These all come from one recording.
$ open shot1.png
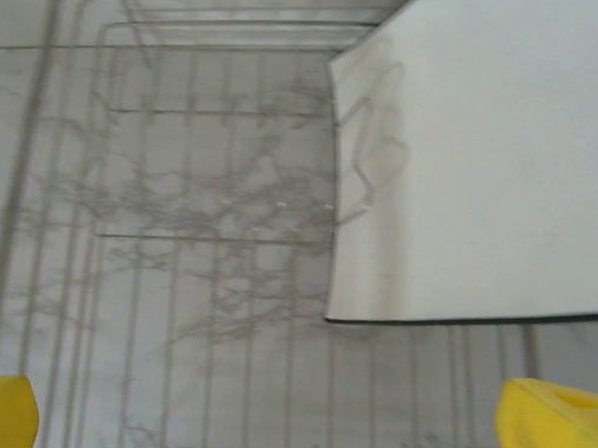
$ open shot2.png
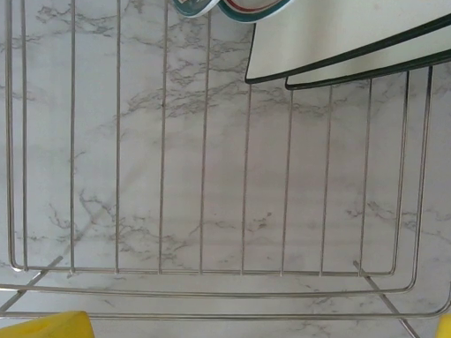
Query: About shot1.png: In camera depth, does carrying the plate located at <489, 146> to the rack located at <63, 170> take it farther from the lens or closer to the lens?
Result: farther
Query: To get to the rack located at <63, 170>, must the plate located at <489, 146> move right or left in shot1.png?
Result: left
